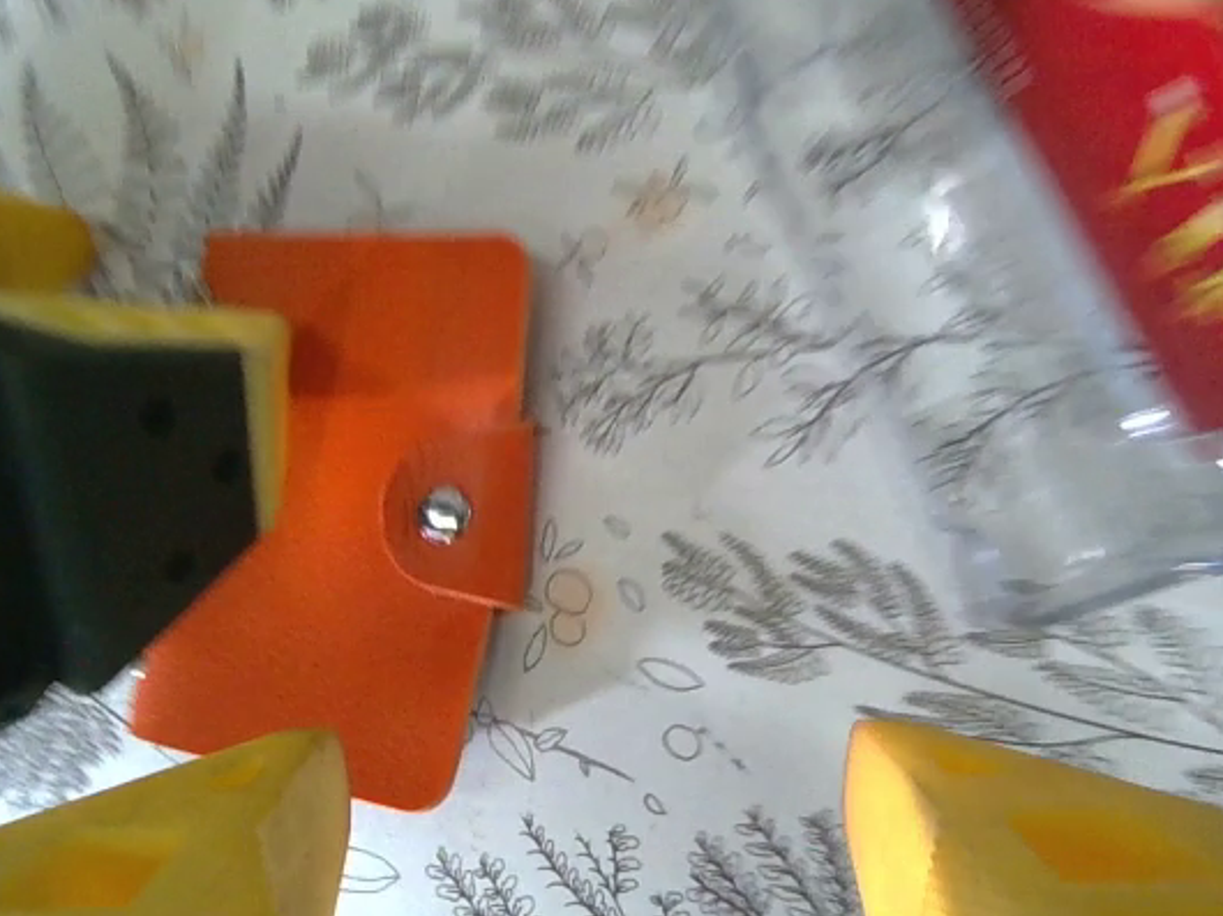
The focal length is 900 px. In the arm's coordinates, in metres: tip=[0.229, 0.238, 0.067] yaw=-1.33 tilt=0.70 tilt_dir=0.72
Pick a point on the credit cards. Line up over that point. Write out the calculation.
Credit cards: pixel (361, 635)
Going straight down, the gripper lands at: (729, 697)
Offset right in the image ≈ -0.063 m
Offset up in the image ≈ 0.010 m
Image right, in the arm's axes = (cos(yaw), sin(yaw)) = (cos(-1.33), sin(-1.33)) = (0.238, -0.971)
Image up, in the arm's axes = (-sin(yaw), cos(yaw)) = (0.971, 0.238)
Move = offset right · image right + offset up · image up = -0.063 · (0.238, -0.971) + 0.010 · (0.971, 0.238) = (-0.005, 0.064) m
New position = tip + move = (0.229, 0.238) + (-0.005, 0.064) = (0.224, 0.302) m
Distance to move = √((-0.005)² + 0.064²) = 0.064 m
Lined up before the move (within 0.02 m)? 0.064 ≥ 0.02, so no
